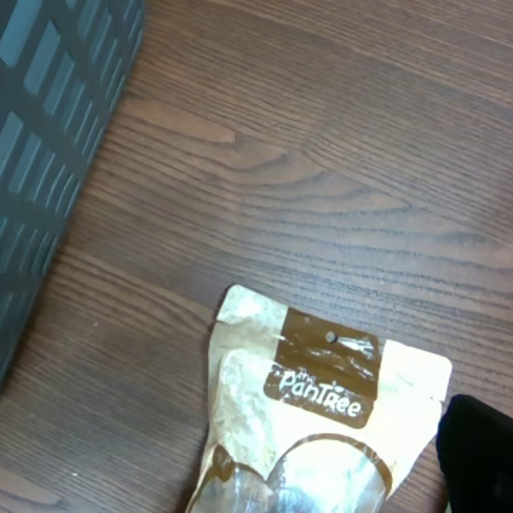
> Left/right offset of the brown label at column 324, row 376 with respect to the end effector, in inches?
Right 3.4 in
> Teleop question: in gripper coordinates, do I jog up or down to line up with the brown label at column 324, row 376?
Down
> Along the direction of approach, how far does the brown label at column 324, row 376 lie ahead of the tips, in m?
About 0.166 m
